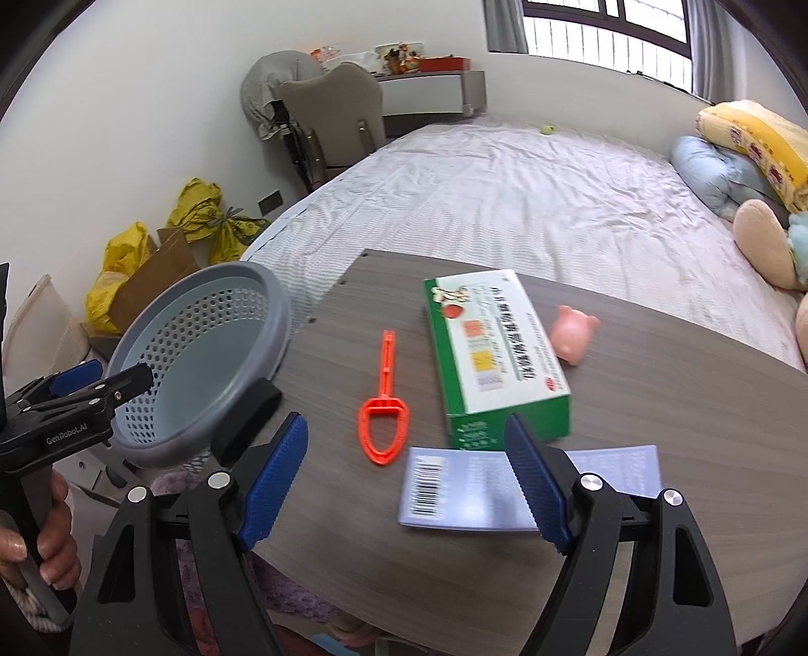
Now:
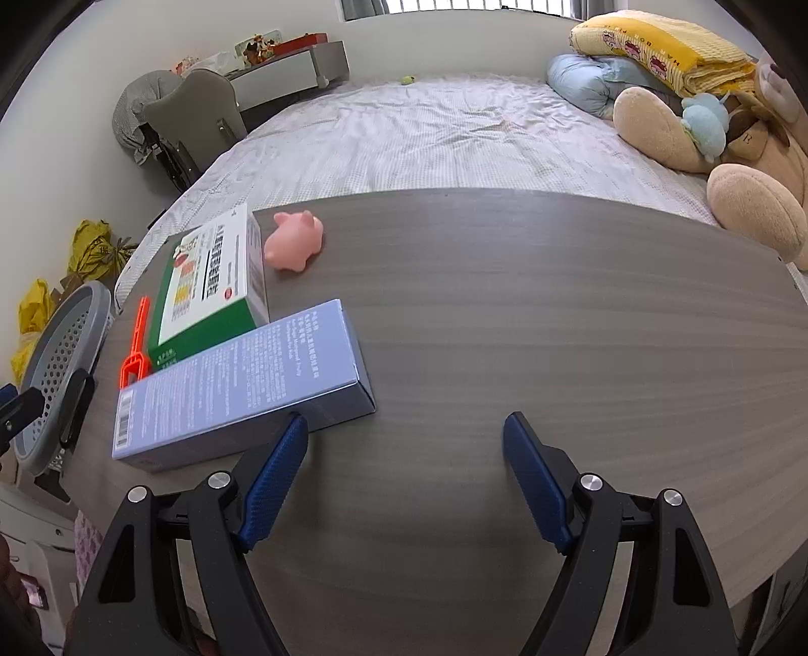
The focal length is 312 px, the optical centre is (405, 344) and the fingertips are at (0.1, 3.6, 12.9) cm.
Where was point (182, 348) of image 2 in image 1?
[494, 424]
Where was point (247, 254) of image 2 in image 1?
[546, 341]
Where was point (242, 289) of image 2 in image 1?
[564, 385]
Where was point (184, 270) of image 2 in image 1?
[468, 329]
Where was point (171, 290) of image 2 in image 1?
[459, 348]
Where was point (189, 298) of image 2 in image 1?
[497, 371]
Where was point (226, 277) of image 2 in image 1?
[539, 363]
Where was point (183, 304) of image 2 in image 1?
[491, 375]
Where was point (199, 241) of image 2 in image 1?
[473, 297]
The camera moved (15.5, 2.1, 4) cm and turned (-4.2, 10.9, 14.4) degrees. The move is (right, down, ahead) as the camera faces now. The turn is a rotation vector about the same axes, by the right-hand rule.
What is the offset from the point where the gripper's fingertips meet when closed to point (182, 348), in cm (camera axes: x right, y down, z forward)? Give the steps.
Match in image 1: (494, 424)
Lens distortion: too large to triangulate
Estimated depth ~ 14.4 cm
Right of the camera ~ -12.7 cm
Down from the camera ~ 0.2 cm
From the fingertips = (right, down, depth) - fingertips = (-12.7, 0.2, 14.4) - (0.1, 3.6, 12.9) = (-12.8, -3.4, 1.5) cm
Would closing now pinch that exact spot? no
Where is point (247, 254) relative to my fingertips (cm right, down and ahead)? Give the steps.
Match in image 1: (546, 341)
Lens distortion: too large to triangulate
Estimated depth ~ 17.2 cm
Right of the camera ~ -10.0 cm
Down from the camera ~ -5.7 cm
From the fingertips = (right, down, depth) - fingertips = (-10.0, -5.7, 17.2) - (0.1, 3.6, 12.9) = (-10.1, -9.3, 4.3) cm
Would closing now pinch that exact spot? no
